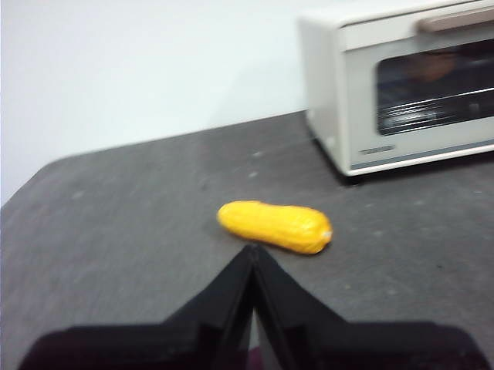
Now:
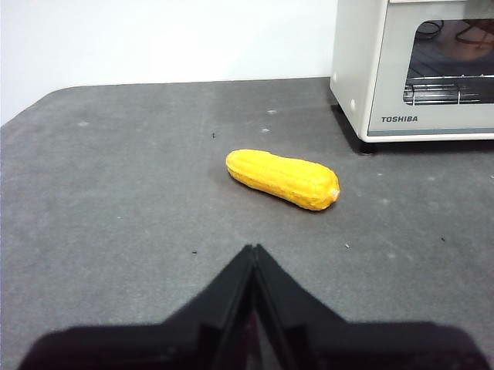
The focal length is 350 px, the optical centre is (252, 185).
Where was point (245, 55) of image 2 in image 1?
[225, 102]
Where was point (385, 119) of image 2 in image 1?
[364, 152]
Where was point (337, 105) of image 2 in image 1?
[318, 139]
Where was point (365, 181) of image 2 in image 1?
[356, 215]
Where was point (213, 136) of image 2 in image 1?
[204, 188]
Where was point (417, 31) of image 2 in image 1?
[379, 70]
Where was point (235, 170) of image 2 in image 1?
[228, 224]
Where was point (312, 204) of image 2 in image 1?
[306, 249]
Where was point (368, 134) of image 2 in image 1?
[350, 168]
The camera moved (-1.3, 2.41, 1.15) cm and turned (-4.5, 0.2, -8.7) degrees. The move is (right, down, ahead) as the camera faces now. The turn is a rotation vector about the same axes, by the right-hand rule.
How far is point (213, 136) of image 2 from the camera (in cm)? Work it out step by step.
In image 1: (204, 188)
Lens distortion: small
Without the rotation = (204, 188) rotated by (4.5, -0.2, 8.7) degrees = (205, 153)
Parallax in y = 153 - 136 = 17 px
Pixels from centre = 153 - 185 = -32 px
Depth = (focal length * move down - pixels from centre * move ahead) / parallax = (350 * 2.41 - (-32) * 1.15) / 17 = (843.5 - (-36.8)) / 17 = 880.3 / 17 = 51.8 cm
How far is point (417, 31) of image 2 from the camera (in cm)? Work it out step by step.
In image 1: (379, 70)
Lens distortion: small
Without the rotation = (379, 70) rotated by (4.5, -0.2, 8.7) degrees = (400, 60)
Parallax in y = 60 - 31 = 29 px
Pixels from centre = 60 - 185 = -125 px
Depth = (focal length * move down - pixels from centre * move ahead) / parallax = (350 * 2.41 - (-125) * 1.15) / 29 = (843.5 - (-143.75)) / 29 = 987.25 / 29 = 34.0 cm
